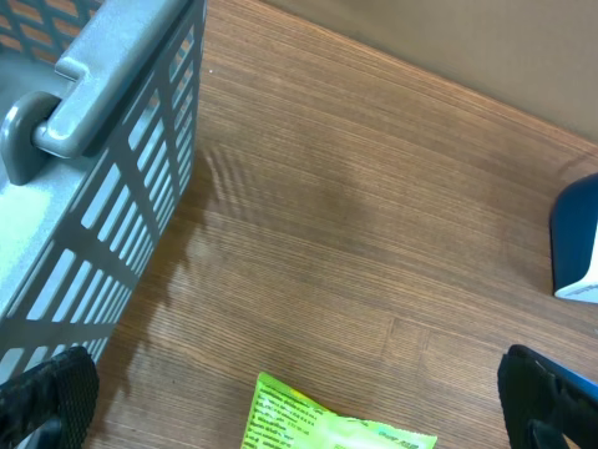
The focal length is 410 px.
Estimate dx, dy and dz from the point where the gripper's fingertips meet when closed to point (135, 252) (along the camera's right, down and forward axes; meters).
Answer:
(-0.105, -0.016, 0.166)

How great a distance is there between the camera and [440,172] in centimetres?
43.1

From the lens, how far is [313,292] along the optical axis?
372 mm

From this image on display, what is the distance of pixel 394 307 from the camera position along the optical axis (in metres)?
0.380

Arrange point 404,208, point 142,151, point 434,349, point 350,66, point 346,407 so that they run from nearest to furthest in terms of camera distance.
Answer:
point 142,151 → point 346,407 → point 434,349 → point 404,208 → point 350,66

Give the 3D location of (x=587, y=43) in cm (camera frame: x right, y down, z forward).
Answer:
(27.1, -17.1, 37.5)

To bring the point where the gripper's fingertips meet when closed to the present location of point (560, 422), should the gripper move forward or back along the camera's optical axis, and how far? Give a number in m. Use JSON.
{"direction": "back", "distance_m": 0.022}

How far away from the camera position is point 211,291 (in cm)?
35.8

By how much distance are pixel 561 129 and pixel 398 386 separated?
359 mm

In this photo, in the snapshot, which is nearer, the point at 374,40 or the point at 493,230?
the point at 493,230

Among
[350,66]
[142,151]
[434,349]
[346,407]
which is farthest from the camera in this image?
[350,66]

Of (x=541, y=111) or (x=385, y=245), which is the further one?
(x=541, y=111)

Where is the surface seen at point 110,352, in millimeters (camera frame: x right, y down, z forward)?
(-155, 105, 331)

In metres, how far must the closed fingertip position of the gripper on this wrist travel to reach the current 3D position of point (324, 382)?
0.277

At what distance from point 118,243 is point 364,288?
23.4cm

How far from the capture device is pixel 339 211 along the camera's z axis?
399 mm

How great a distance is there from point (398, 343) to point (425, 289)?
59 millimetres

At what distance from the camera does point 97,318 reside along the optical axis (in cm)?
23.6

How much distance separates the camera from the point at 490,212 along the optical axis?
1.400 feet

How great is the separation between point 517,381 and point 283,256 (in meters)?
0.297

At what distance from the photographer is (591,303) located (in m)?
0.414

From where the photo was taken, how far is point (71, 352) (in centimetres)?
8.7

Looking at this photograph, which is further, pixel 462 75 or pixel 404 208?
pixel 462 75

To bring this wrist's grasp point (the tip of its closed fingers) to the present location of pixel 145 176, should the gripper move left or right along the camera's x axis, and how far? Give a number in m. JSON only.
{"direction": "left", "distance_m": 0.079}

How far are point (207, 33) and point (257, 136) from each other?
5.28 inches

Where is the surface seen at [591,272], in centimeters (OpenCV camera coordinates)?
(26.5, 4.3, 36.1)

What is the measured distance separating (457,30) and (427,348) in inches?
12.58
